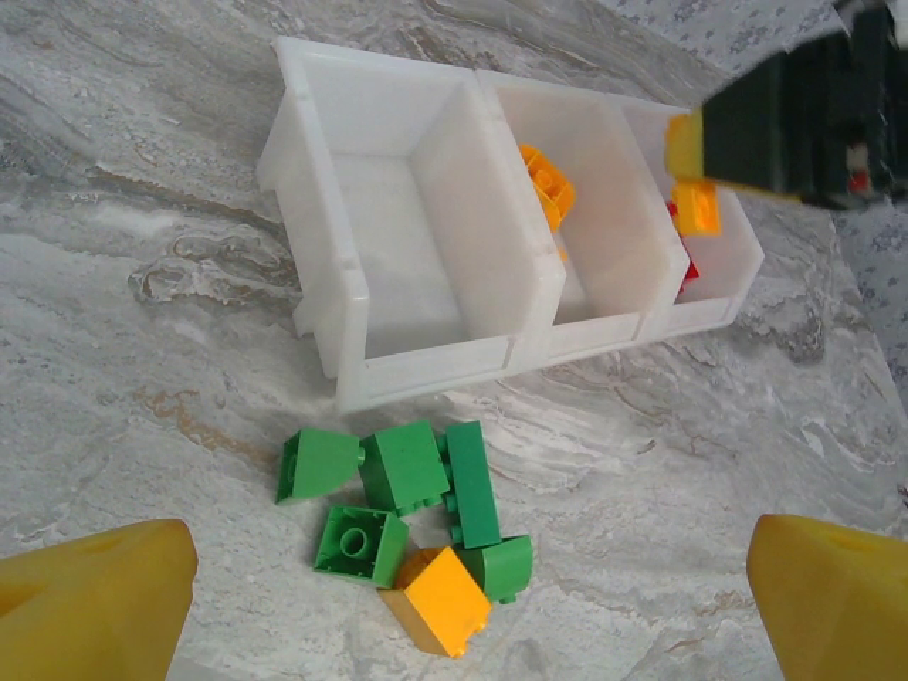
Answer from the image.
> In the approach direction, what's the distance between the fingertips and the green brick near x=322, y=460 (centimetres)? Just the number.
13.7
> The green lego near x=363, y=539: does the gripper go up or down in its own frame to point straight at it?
down
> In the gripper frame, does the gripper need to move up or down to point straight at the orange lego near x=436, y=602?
down
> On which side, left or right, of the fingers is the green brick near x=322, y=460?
left
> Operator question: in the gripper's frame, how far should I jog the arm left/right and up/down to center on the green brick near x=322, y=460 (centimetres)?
left: 6.6 and down: 8.7
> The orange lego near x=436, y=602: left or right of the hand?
left
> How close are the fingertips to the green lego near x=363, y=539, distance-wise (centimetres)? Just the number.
18.8
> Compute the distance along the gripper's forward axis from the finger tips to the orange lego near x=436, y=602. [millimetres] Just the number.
112
